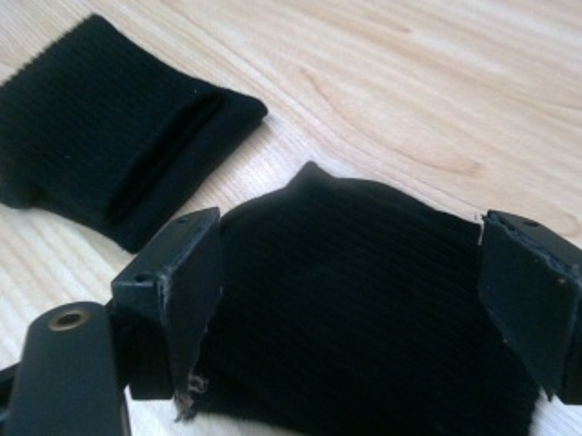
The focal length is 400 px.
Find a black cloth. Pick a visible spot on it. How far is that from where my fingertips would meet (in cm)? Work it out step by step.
Where the fingertips would meet: pixel (341, 240), depth ~ 11.2 cm
Black cloth: pixel (102, 131), depth ~ 14.8 cm
Forward = object depth - fingertip depth = 14.8 - 11.2 = 3.6 cm
Right of the fingertips ~ -8.7 cm
Down from the fingertips ~ -3.9 cm
Distance = sqrt(forward**2 + right**2 + down**2) = sqrt(3.6**2 + (-8.7)**2 + (-3.9)**2) = 10.2 cm
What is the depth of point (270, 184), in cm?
16.2
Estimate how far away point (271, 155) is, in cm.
17.0
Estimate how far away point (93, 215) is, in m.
0.139
